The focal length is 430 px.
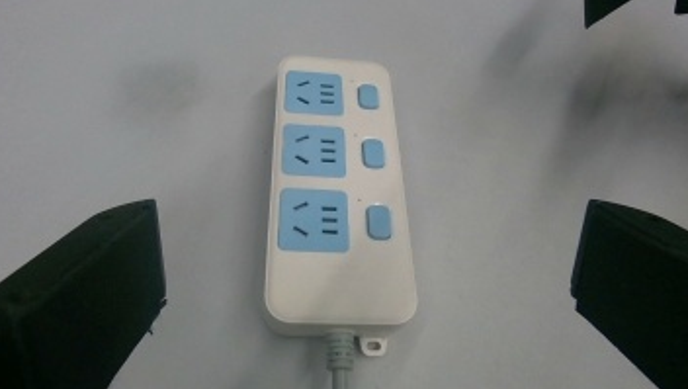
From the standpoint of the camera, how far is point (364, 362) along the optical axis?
0.21 meters

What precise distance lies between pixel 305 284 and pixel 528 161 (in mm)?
180

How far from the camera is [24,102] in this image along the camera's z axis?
25.7 cm

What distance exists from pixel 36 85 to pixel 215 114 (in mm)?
118

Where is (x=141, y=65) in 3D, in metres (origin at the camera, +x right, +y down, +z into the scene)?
(-0.139, -0.089, 0.284)

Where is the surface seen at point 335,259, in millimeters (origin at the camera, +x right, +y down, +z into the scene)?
(-4, 31, 202)

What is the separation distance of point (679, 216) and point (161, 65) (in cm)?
36.0

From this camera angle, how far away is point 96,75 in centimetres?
27.6

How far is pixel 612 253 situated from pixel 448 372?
154mm

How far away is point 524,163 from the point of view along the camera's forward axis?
11.25 inches

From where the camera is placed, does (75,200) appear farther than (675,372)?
Yes

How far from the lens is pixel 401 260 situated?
8.13 inches

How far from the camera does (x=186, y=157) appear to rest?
253 mm

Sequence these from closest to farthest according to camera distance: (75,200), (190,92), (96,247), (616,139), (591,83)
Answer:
(96,247) → (75,200) → (190,92) → (616,139) → (591,83)

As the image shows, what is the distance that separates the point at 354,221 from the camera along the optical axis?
21.3 cm

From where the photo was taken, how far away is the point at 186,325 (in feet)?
0.68

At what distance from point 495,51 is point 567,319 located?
20.8cm

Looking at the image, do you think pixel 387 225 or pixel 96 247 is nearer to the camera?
pixel 96 247

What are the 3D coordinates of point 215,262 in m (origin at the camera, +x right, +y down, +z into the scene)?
(-0.068, 0.036, 0.224)

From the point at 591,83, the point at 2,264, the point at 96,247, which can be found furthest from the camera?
the point at 591,83

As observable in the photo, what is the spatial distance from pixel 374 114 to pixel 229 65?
0.382ft

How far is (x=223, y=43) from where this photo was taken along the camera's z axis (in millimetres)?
304

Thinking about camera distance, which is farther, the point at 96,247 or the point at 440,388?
the point at 440,388
